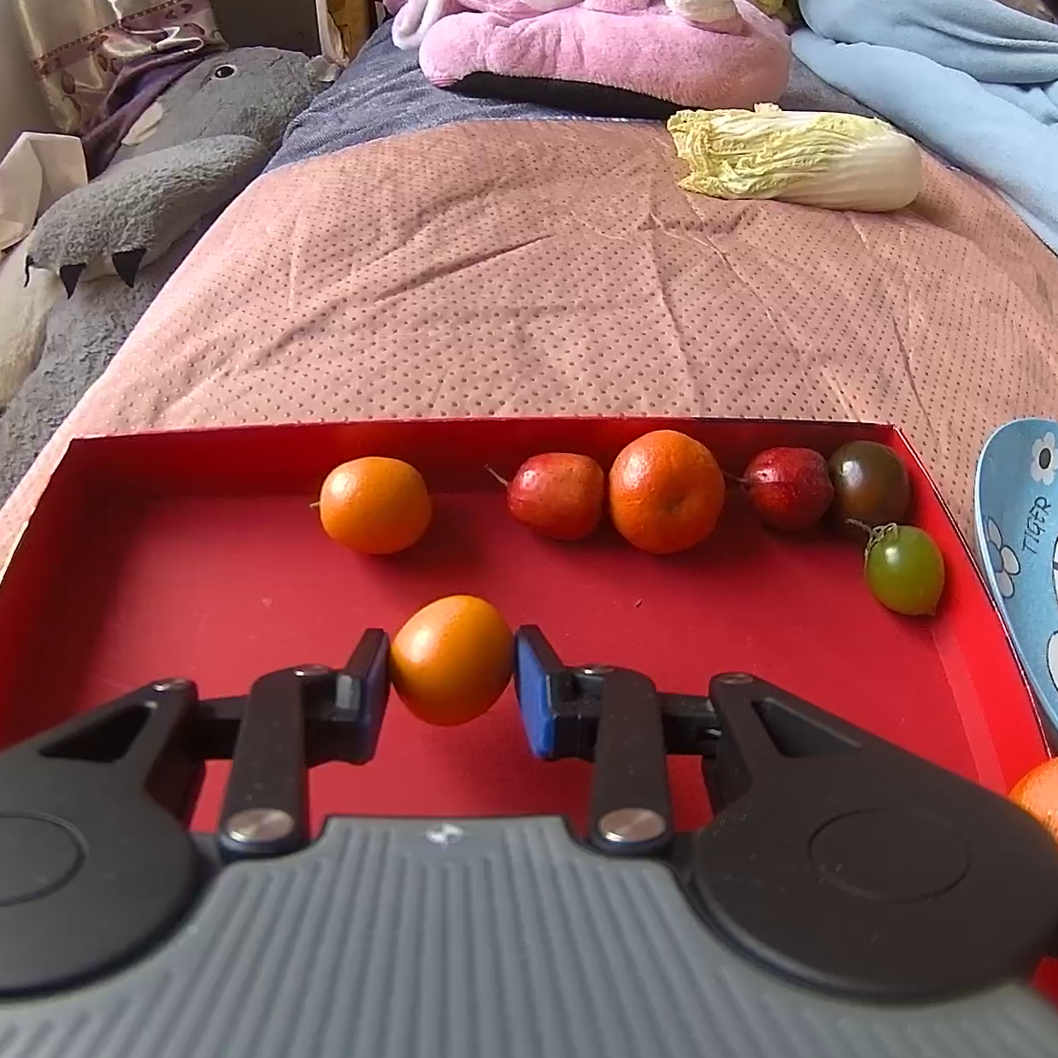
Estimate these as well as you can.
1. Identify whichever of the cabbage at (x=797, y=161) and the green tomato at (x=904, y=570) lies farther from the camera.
the cabbage
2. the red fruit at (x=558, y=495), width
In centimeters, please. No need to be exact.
3 centimeters
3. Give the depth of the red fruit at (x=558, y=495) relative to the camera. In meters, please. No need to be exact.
0.20 meters
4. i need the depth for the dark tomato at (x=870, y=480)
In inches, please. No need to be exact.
8 inches
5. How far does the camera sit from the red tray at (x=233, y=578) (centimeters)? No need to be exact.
21 centimeters
